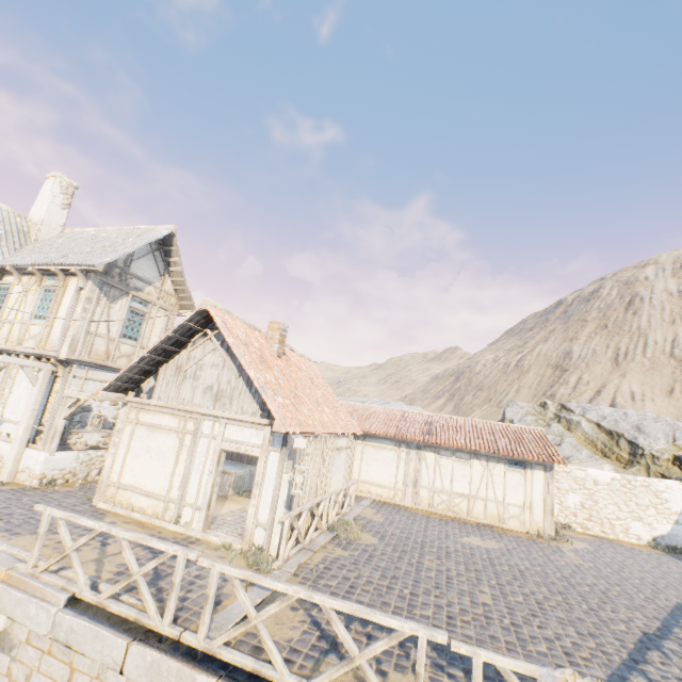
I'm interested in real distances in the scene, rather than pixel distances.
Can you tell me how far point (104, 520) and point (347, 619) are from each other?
22.2 feet

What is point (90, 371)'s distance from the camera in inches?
478

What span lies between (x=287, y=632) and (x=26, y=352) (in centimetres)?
1223

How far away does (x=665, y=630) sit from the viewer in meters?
7.57

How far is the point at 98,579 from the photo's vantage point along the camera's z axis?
19.6ft

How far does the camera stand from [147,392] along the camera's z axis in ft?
33.3

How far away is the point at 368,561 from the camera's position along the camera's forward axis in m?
8.82

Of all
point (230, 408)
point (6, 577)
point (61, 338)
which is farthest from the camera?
point (61, 338)

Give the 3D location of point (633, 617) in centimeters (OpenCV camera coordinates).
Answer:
(682, 645, 795)

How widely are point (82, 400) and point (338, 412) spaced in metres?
8.69

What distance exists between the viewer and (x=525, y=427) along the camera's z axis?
17.8 meters

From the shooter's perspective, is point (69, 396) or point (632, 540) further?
point (632, 540)

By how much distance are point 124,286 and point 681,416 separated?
1946 inches

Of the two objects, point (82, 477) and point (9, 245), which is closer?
point (82, 477)

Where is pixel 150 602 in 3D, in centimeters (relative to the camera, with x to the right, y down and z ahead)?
(-280, 385, 502)

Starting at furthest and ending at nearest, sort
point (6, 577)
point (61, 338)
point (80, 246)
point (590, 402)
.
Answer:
1. point (590, 402)
2. point (80, 246)
3. point (61, 338)
4. point (6, 577)

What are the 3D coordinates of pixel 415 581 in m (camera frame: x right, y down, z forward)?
(1.75, 5.68, 8.06)

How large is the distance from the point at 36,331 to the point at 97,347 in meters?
1.90

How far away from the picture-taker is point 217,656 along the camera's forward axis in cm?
453

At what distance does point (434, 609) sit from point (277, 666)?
3.96 metres

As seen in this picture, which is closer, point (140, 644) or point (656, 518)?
point (140, 644)

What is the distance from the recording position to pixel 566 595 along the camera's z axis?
8.62 metres

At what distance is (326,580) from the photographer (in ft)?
24.4
